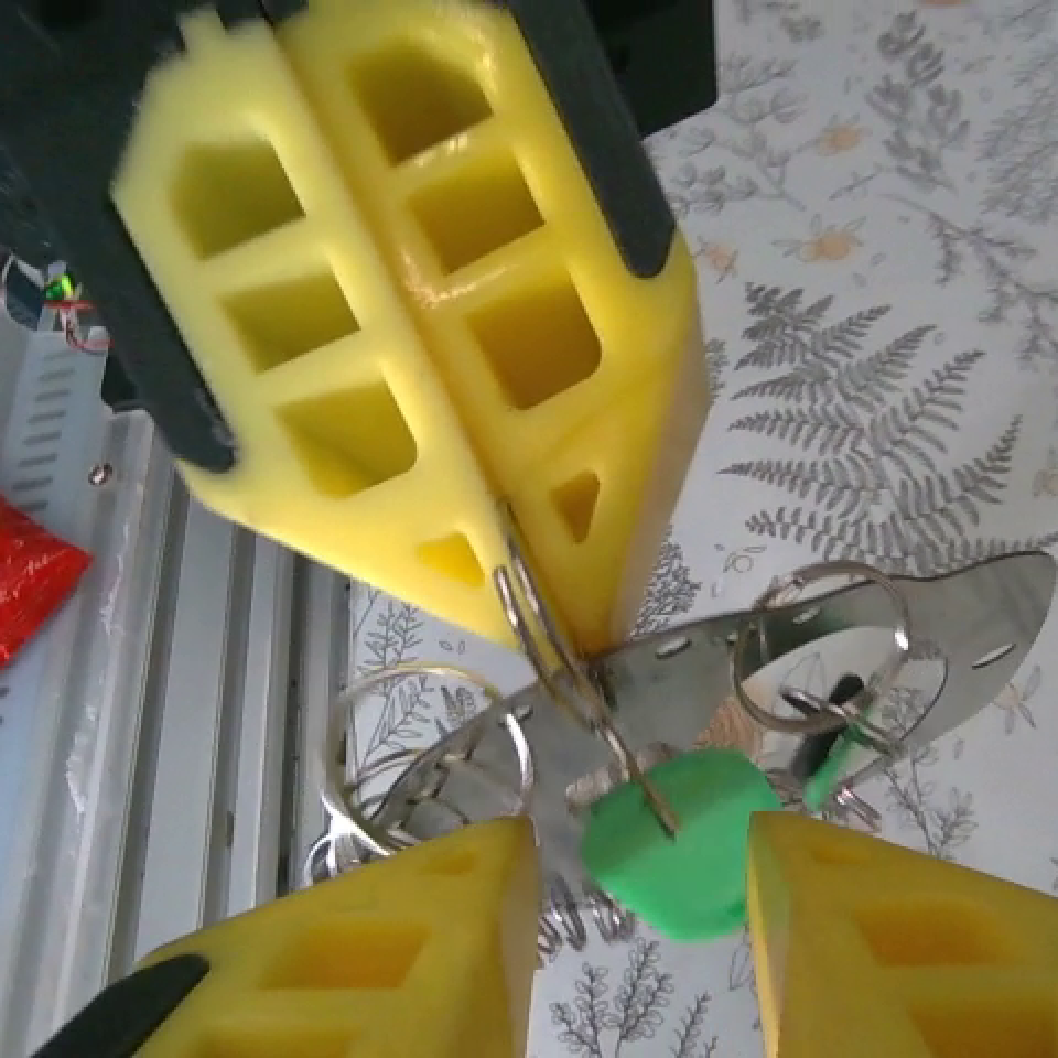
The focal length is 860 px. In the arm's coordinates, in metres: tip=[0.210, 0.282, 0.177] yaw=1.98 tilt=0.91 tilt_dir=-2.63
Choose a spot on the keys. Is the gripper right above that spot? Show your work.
Keys: pixel (684, 847)
Spot straight below the gripper: (648, 860)
Error right in the image ~ 0.004 m
Error up in the image ~ 0.002 m
Image right, in the arm's axes = (cos(yaw), sin(yaw)) = (cos(1.98), sin(1.98)) = (-0.398, 0.917)
Image up, in the arm's axes = (-sin(yaw), cos(yaw)) = (-0.917, -0.398)
Move = error right * image right + error up * image up = 0.004 * (-0.398, 0.917) + 0.002 * (-0.917, -0.398) = (-0.003, 0.003) m
Target = tip + move = (0.210, 0.282) + (-0.003, 0.003) = (0.207, 0.285) m
Distance to move = sqrt((-0.003)**2 + 0.003**2) = 0.004 m
Lined up (within 0.02 m)? 0.004 < 0.02, so yes
